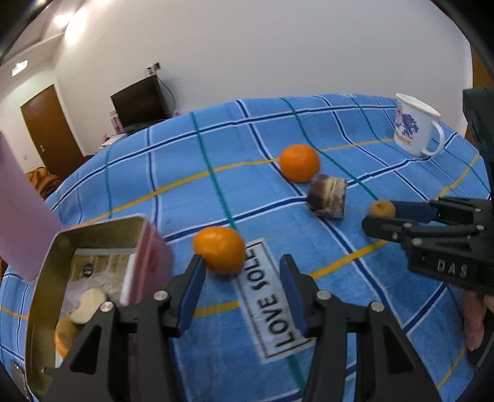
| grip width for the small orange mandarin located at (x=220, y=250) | 3.7 cm |
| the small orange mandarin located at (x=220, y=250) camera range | 12.6 cm |
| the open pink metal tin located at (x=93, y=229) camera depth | 13.8 cm |
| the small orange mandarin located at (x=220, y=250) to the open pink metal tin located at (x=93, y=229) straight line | 12.8 cm |
